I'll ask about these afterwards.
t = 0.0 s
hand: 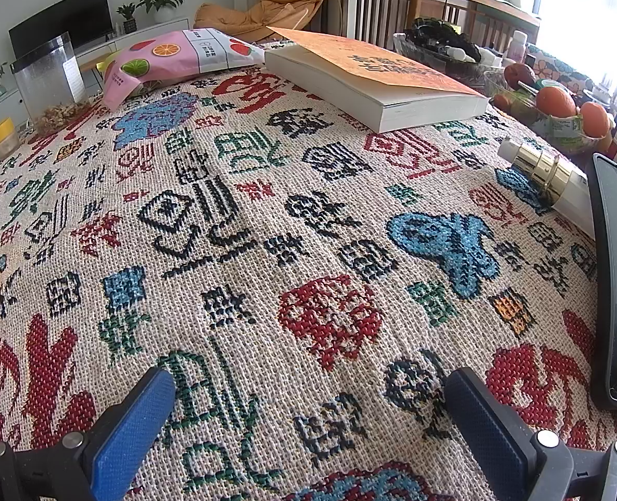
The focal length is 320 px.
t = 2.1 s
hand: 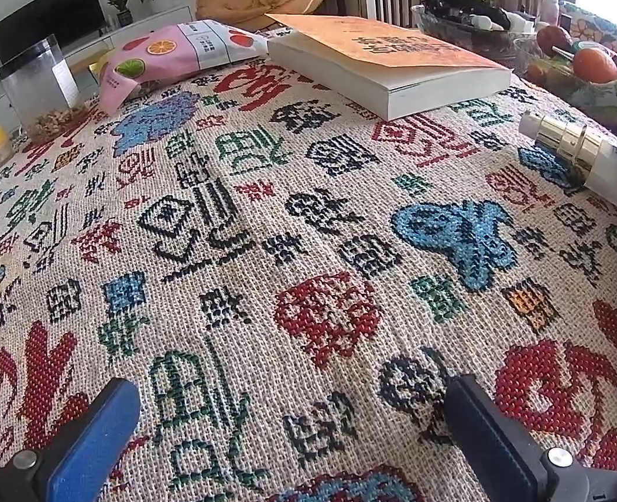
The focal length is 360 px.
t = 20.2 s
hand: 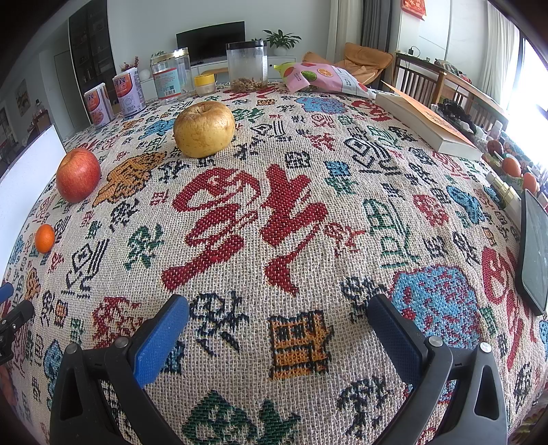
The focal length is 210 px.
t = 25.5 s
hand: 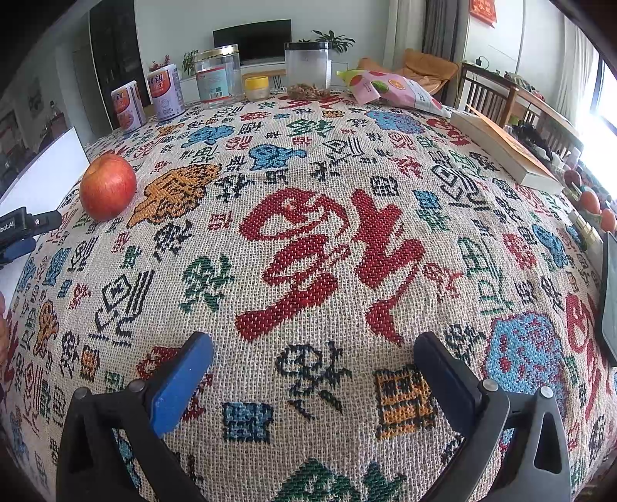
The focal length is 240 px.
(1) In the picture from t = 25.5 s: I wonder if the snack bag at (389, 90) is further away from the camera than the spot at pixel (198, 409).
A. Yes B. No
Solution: A
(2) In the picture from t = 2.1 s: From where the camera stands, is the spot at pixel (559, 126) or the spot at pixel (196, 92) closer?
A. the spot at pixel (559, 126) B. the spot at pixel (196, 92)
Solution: A
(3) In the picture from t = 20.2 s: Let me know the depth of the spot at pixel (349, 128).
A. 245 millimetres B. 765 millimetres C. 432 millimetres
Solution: A
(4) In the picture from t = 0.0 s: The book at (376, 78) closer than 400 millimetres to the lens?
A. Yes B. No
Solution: A
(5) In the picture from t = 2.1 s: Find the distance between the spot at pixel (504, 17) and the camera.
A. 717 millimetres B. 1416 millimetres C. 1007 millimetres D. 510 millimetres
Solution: D
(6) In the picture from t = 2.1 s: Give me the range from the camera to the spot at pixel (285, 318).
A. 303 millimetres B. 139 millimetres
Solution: B
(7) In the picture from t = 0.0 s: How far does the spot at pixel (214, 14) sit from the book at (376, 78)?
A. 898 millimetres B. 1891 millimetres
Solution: B
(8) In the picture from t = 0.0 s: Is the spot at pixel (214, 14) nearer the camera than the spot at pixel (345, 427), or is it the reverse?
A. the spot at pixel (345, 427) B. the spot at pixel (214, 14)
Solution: A
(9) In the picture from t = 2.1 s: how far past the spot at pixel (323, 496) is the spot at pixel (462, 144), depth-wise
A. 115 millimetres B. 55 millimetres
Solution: A
